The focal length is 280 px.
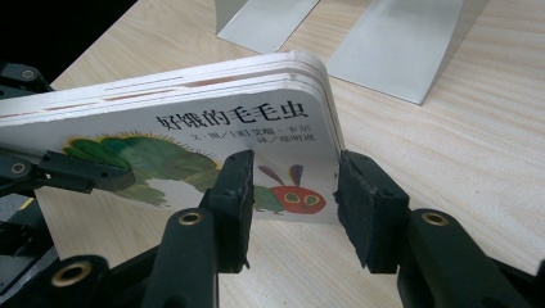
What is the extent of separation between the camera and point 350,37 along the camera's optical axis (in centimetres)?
24.2

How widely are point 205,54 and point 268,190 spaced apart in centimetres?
20.8

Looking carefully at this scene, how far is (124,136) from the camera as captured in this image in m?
0.128

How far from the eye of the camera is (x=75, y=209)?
26.9cm

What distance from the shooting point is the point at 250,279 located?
0.183 metres

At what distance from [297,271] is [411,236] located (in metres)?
0.122

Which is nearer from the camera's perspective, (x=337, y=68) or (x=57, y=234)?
(x=337, y=68)

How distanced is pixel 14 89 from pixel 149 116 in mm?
104

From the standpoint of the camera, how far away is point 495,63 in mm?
188

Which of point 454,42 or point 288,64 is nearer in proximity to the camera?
point 288,64

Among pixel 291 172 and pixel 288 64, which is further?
pixel 291 172

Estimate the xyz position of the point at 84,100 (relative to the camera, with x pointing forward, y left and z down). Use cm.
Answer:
(9.9, 6.7, -1.9)

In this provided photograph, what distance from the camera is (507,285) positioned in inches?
1.94

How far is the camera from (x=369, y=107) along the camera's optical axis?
0.207 m

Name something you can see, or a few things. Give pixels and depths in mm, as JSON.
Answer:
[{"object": "cover", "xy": [193, 148], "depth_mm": 112}]

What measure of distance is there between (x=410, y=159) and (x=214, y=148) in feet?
0.437

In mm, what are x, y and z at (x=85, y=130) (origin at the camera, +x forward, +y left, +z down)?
(111, 74, -9)

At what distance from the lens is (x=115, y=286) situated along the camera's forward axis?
0.060 m
